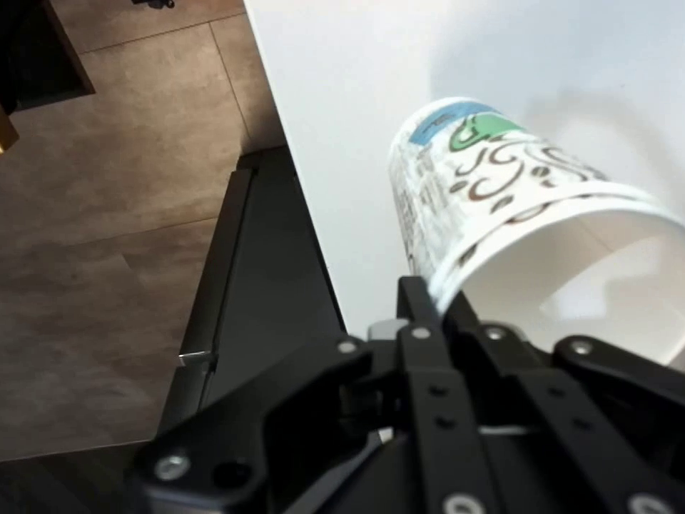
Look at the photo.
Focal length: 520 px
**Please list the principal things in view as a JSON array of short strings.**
["paper cup", "black gripper", "white surface", "black cabinet or drawer front", "brown tiled floor"]

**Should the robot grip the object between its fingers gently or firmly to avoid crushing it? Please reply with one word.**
Gently

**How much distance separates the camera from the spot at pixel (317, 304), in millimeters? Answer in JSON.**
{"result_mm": 742}

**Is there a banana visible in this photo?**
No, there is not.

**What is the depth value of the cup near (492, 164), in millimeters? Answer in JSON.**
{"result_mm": 170}

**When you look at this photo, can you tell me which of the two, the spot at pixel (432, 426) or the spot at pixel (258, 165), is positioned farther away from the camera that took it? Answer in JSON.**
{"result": "spot at pixel (258, 165)"}

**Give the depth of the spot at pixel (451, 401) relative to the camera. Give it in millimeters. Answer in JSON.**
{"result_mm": 95}

